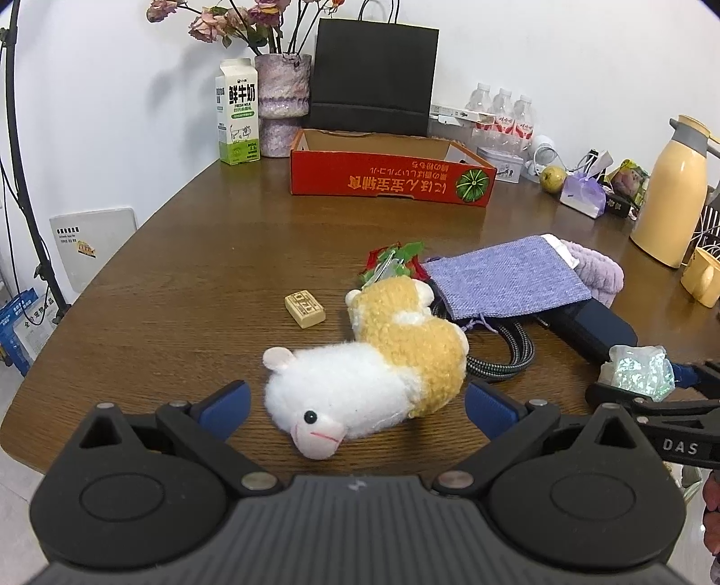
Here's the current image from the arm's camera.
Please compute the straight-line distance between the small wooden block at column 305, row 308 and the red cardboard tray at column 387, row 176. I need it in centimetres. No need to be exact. 31 centimetres
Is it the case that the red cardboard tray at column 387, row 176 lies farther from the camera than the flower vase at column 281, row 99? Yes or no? No
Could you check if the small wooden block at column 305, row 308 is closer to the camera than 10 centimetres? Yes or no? No
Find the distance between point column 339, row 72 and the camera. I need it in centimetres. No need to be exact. 58 centimetres
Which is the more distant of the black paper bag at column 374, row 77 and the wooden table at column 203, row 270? The black paper bag
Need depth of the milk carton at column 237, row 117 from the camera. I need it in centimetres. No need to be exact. 58 centimetres
